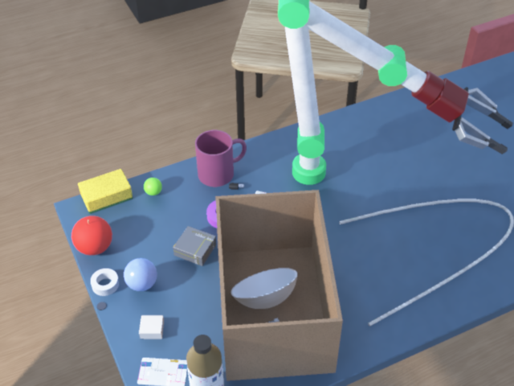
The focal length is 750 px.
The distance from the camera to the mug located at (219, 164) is 1.6 m.
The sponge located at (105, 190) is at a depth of 1.6 m.
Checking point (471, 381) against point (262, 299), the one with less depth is point (262, 299).
